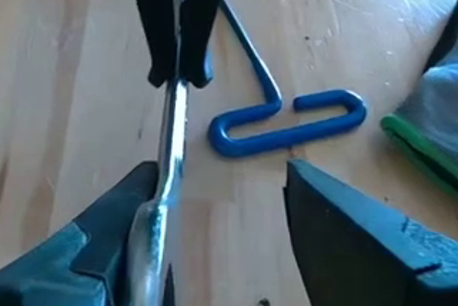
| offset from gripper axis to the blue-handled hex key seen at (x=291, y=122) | right 51 mm, down 49 mm |
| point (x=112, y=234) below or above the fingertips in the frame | below |
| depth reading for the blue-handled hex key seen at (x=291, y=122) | 269 mm |
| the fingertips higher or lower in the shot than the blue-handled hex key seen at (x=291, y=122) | lower |
